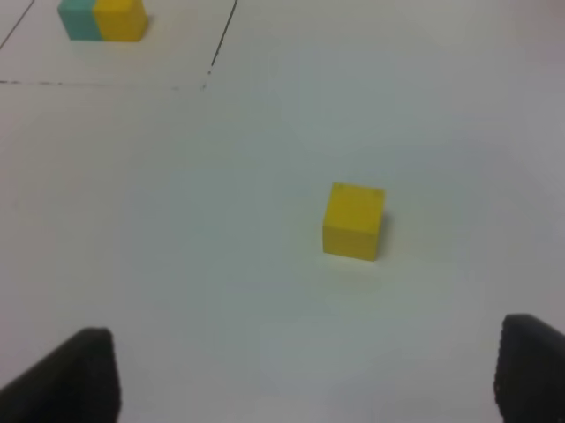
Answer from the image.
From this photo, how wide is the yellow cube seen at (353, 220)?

4.0 centimetres

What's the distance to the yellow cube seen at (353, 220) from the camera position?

38.8 centimetres

